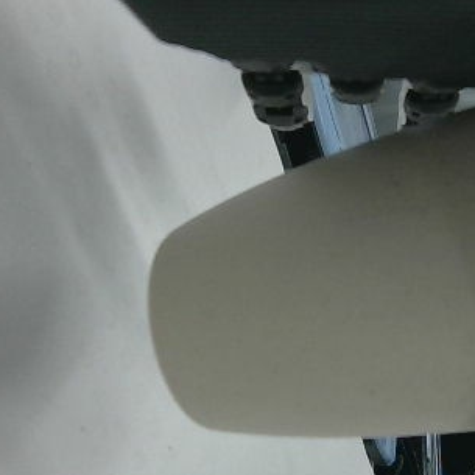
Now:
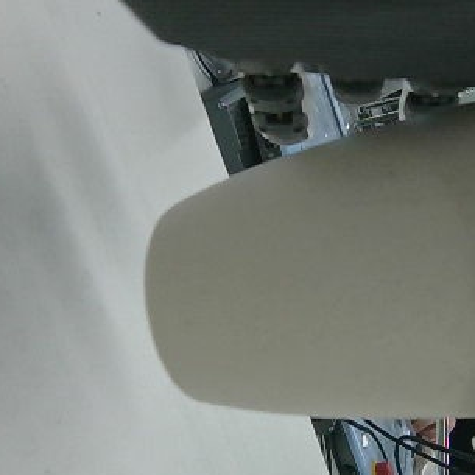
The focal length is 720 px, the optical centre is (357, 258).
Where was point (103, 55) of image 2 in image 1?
hidden
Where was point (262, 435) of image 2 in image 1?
hidden
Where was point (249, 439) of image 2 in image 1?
hidden
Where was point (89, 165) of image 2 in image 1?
[176, 153]
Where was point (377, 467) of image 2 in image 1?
hidden
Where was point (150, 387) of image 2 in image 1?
hidden
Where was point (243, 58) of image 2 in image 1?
on the gripper
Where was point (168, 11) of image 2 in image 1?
on the gripper
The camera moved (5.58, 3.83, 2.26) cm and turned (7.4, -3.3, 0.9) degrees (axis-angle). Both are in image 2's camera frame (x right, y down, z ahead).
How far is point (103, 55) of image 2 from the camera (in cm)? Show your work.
Match in image 1: hidden, so can't triangulate
Depth by eye ≈ 35.8 cm
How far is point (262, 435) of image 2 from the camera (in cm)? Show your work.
Match in image 1: hidden, so can't triangulate
Depth by eye ≈ 45.3 cm
